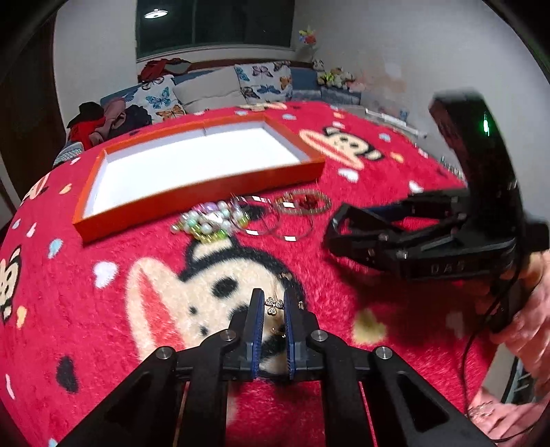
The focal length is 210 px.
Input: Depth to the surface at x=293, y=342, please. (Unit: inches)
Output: 2.9 in
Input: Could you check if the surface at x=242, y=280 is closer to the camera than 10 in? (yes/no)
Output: yes
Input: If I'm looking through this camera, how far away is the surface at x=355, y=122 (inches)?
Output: 18.1 in
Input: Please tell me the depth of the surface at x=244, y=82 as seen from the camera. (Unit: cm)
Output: 146.0 cm
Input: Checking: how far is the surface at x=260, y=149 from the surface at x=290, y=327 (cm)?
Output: 27.9 cm
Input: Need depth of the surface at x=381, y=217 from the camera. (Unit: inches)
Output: 7.3 in
